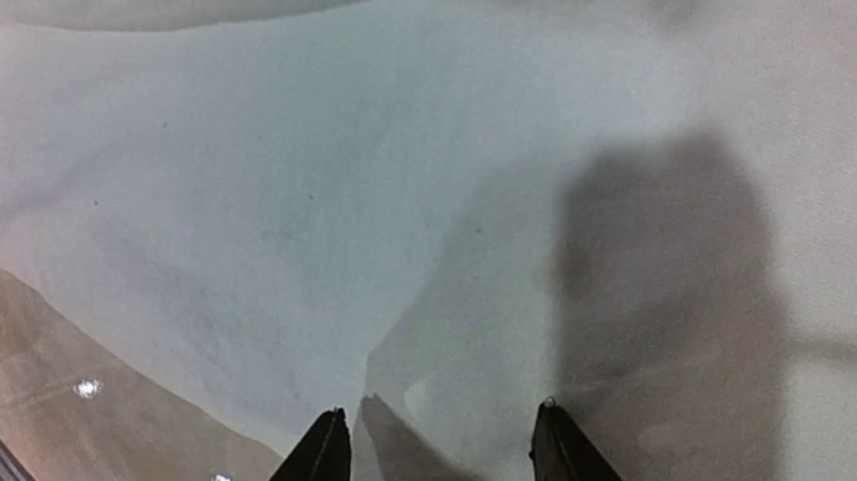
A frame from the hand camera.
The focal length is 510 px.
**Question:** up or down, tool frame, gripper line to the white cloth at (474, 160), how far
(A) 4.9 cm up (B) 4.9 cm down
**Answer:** A

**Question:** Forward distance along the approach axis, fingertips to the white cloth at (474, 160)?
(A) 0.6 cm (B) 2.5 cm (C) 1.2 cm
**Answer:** B

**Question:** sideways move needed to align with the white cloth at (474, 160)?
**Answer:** 0.6 cm right

